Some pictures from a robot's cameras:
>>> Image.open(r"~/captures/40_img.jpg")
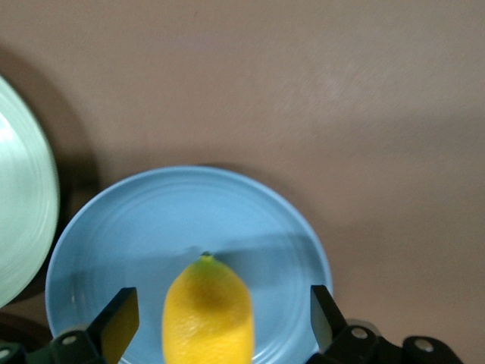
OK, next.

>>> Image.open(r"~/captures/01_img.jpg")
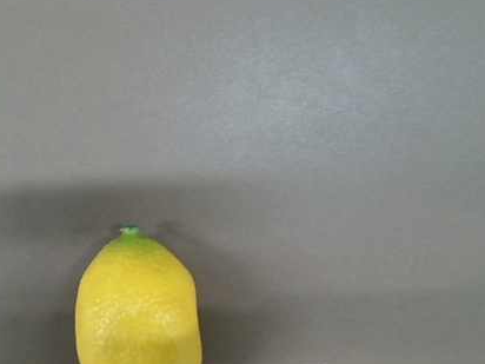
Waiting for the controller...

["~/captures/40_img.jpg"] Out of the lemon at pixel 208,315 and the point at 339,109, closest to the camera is the lemon at pixel 208,315.
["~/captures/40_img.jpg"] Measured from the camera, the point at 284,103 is two hundred eight millimetres away.
